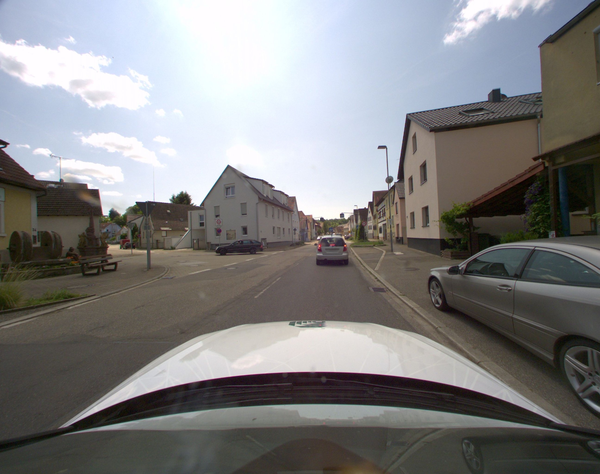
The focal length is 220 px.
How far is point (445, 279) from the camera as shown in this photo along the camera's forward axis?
406 centimetres

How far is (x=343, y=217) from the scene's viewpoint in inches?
1843

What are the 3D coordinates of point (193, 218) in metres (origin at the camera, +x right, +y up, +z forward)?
(-19.61, 3.03, 39.71)

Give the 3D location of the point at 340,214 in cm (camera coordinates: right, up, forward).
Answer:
(750, 436, 4684)

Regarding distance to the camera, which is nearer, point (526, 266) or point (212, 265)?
point (526, 266)

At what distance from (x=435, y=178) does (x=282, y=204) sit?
2827 cm

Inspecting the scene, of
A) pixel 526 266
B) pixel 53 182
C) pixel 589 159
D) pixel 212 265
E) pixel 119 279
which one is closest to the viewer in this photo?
pixel 526 266

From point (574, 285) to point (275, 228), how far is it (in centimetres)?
3330

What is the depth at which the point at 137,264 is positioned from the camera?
1318 cm

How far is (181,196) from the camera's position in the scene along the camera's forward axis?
63.5 meters

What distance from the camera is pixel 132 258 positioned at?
1894 cm

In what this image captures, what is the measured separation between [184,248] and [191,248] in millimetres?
2476

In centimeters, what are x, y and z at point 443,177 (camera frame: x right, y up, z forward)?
(751, 307, 1210)

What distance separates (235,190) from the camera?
30.0m

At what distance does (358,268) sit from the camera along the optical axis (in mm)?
10504

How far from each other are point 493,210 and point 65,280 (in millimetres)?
18200

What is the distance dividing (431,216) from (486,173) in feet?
10.8

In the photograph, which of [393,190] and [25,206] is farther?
[393,190]

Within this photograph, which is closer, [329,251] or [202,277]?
[202,277]

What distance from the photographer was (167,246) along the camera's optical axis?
38.5 meters

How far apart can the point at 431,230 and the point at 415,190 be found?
15.0 feet

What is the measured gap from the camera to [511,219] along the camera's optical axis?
11.3 meters

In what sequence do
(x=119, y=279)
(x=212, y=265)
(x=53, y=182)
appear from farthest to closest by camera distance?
(x=53, y=182) > (x=212, y=265) > (x=119, y=279)
